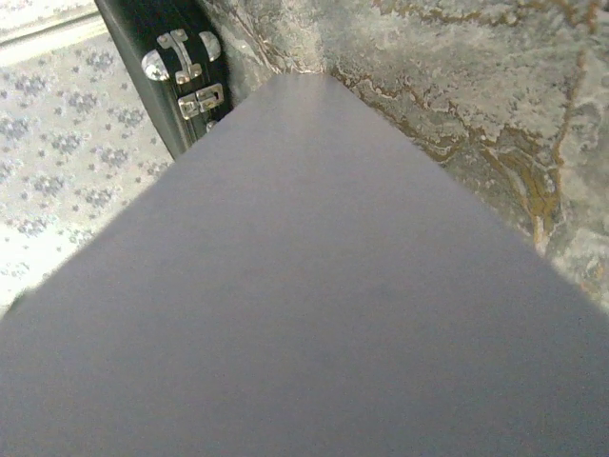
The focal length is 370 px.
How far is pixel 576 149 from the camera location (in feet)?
0.31

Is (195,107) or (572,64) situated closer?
(572,64)

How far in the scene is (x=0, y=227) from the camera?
694 mm

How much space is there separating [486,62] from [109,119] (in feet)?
2.58

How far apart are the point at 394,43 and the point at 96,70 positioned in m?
0.77

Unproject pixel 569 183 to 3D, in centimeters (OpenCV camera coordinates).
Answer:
(7.2, -1.2, 10.1)

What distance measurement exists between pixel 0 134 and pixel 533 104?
86.3cm

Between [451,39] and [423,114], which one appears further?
[423,114]

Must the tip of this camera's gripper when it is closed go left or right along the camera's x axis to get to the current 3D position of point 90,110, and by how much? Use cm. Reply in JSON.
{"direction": "left", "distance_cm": 42.2}

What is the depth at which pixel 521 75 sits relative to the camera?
9.7 centimetres

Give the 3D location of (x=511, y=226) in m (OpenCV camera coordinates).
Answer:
(0.071, -0.001, 0.127)

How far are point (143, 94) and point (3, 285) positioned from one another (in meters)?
0.55

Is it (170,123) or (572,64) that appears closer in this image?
(572,64)

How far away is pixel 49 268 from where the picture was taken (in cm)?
72.6

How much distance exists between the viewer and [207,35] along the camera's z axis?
292 millimetres

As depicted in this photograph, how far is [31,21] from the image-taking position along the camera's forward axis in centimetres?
64.4

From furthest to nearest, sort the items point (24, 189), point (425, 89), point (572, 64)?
point (24, 189) → point (425, 89) → point (572, 64)

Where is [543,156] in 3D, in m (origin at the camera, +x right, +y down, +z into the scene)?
(0.067, -0.020, 0.103)

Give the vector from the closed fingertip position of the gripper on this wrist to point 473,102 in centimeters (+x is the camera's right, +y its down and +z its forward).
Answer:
(5.1, -7.5, 2.2)

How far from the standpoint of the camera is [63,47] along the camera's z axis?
695 millimetres

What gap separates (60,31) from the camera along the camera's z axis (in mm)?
675

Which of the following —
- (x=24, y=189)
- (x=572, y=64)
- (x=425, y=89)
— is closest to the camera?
(x=572, y=64)

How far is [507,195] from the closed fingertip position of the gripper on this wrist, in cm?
8.5

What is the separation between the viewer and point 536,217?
0.12m

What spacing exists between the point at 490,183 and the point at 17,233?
84.4 centimetres

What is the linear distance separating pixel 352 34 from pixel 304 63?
0.05 metres
